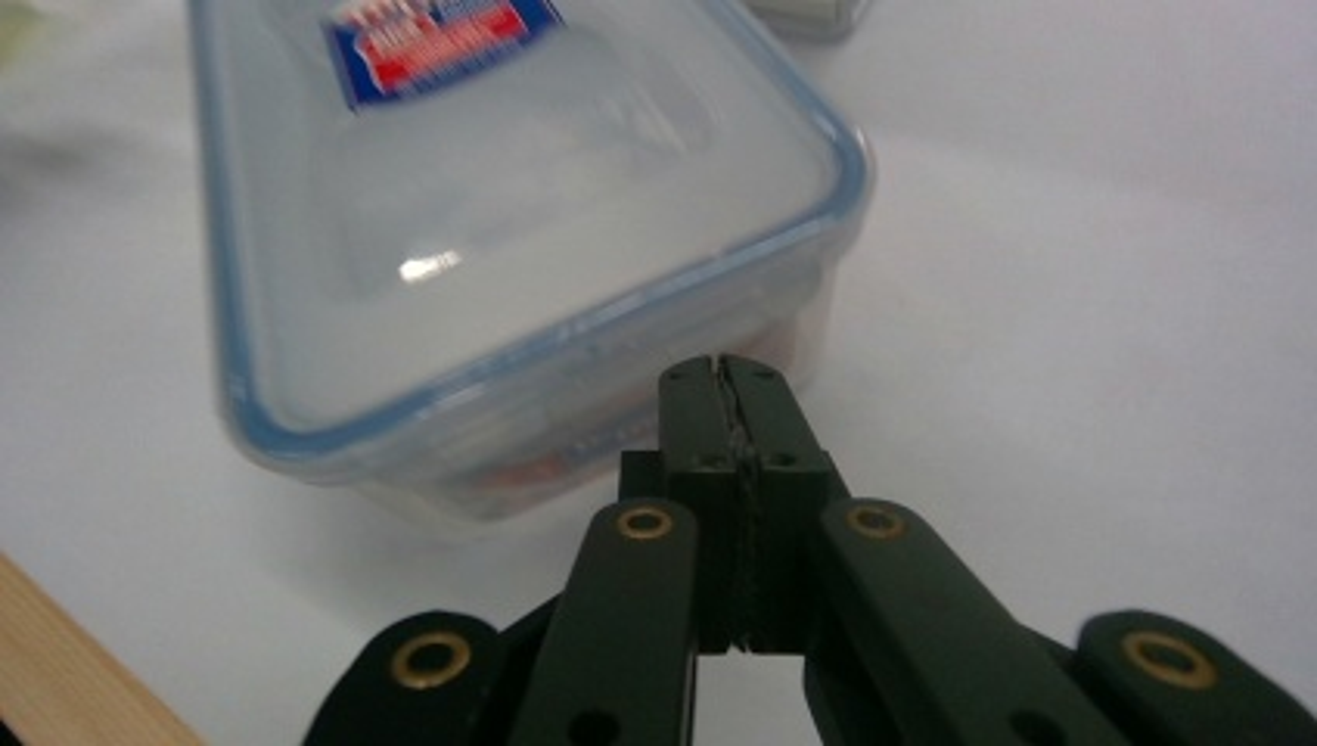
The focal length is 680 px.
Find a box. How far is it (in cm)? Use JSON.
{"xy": [495, 234], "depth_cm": 12.4}
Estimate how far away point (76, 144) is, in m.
0.286
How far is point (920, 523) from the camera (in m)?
0.072
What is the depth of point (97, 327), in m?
0.229
